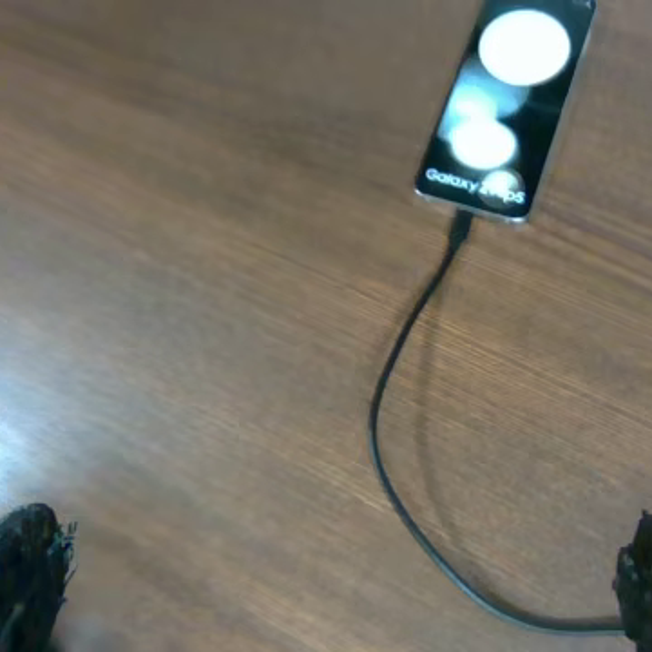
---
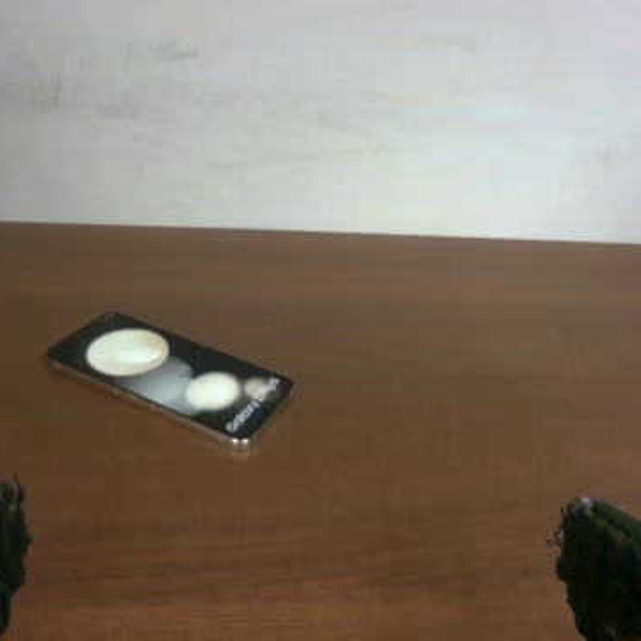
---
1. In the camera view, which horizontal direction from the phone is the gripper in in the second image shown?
Right.
